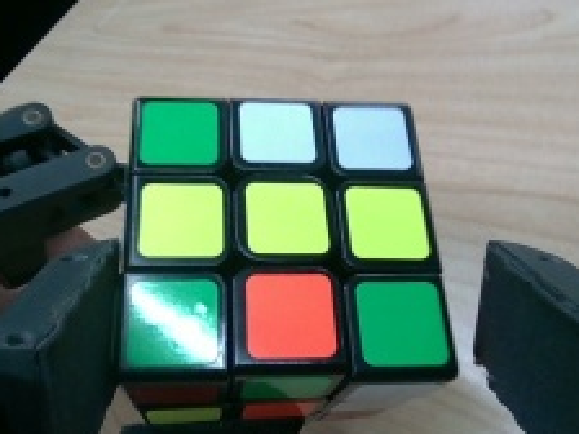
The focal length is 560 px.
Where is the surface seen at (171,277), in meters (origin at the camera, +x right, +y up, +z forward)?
(-0.018, -0.009, 0.085)

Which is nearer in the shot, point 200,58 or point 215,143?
point 215,143

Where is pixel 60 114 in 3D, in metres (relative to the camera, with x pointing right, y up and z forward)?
(-0.161, 0.072, 0.387)

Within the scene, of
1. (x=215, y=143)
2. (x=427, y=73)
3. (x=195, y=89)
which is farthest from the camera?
(x=195, y=89)

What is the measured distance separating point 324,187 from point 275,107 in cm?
1.8

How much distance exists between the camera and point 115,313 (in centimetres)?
8.3

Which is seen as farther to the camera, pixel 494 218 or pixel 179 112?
pixel 494 218

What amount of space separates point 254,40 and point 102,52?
0.487 feet

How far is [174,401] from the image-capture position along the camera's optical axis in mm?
100

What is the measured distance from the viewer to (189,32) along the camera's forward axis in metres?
0.382

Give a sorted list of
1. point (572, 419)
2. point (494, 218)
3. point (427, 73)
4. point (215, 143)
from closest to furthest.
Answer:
point (572, 419)
point (215, 143)
point (494, 218)
point (427, 73)

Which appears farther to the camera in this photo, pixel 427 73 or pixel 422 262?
pixel 427 73

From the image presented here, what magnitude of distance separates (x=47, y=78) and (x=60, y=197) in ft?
1.133

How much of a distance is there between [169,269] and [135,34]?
0.374m

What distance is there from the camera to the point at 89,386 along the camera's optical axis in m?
0.073

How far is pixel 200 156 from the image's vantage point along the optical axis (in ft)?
0.313

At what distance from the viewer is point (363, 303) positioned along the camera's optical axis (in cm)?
10.0

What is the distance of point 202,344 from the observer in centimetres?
9.4

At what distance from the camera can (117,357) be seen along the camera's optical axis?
0.079 m

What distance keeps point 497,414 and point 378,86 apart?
16.0cm

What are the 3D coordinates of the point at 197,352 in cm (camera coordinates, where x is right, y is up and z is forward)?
(-1.6, -2.3, 9.3)

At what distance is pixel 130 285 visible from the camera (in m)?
0.084

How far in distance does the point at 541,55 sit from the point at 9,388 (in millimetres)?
237
